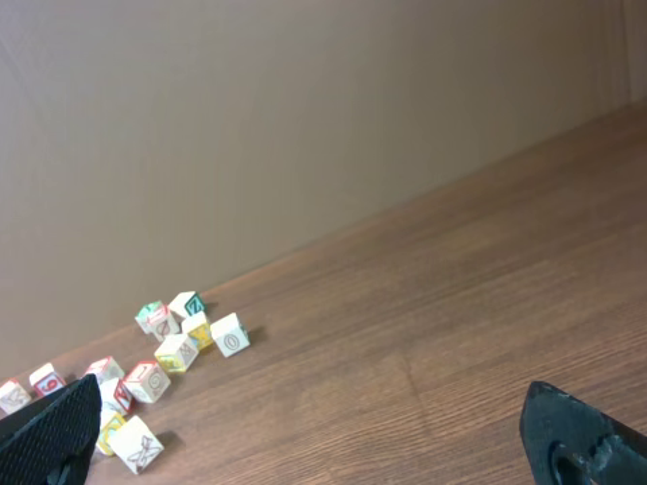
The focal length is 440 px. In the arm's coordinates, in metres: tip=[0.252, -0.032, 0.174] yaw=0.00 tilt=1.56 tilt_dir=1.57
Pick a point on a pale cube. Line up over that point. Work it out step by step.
Pale cube: at (175, 354)
Where the gripper would land: below the picture
Error right in the picture ≈ -0.229 m
Error up in the picture ≈ 0.303 m
Picture right, in the arm's axes = (cos(yaw), sin(yaw)) = (cos(0.00), sin(0.00)) = (1.000, 0.000)
Picture up, in the arm's axes = (-sin(yaw), cos(yaw)) = (0.000, 1.000)
Move = error right · picture right + error up · picture up = -0.229 · (1.000, 0.000) + 0.303 · (0.000, 1.000) = (-0.229, 0.303) m
Goal = tip + move = (0.252, -0.032) + (-0.229, 0.303) = (0.023, 0.271) m
Distance to move = √((-0.229)² + 0.303²) = 0.380 m
Lined up before the move (within 0.02 m)? 0.380 ≥ 0.02, so no
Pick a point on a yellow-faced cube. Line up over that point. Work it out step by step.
Yellow-faced cube: at (197, 324)
Where the gripper would land: below the picture
Error right in the picture ≈ -0.208 m
Error up in the picture ≈ 0.339 m
Picture right, in the arm's axes = (cos(yaw), sin(yaw)) = (cos(0.00), sin(0.00)) = (1.000, 0.000)
Picture up, in the arm's axes = (-sin(yaw), cos(yaw)) = (0.000, 1.000)
Move = error right · picture right + error up · picture up = -0.208 · (1.000, 0.000) + 0.339 · (0.000, 1.000) = (-0.208, 0.339) m
Goal = tip + move = (0.252, -0.032) + (-0.208, 0.339) = (0.044, 0.307) m
Distance to move = √((-0.208)² + 0.339²) = 0.398 m
Lined up before the move (within 0.02 m)? 0.398 ≥ 0.02, so no
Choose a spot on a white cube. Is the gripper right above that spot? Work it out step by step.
White cube: at (134, 443)
Where the gripper would land: below the picture
Error right in the picture ≈ -0.227 m
Error up in the picture ≈ 0.183 m
Picture right, in the arm's axes = (cos(yaw), sin(yaw)) = (cos(0.00), sin(0.00)) = (1.000, 0.000)
Picture up, in the arm's axes = (-sin(yaw), cos(yaw)) = (0.000, 1.000)
Move = error right · picture right + error up · picture up = -0.227 · (1.000, 0.000) + 0.183 · (0.000, 1.000) = (-0.227, 0.183) m
Goal = tip + move = (0.252, -0.032) + (-0.227, 0.183) = (0.025, 0.151) m
Distance to move = √((-0.227)² + 0.183²) = 0.292 m
Lined up (within 0.02 m)? 0.292 ≥ 0.02, so no
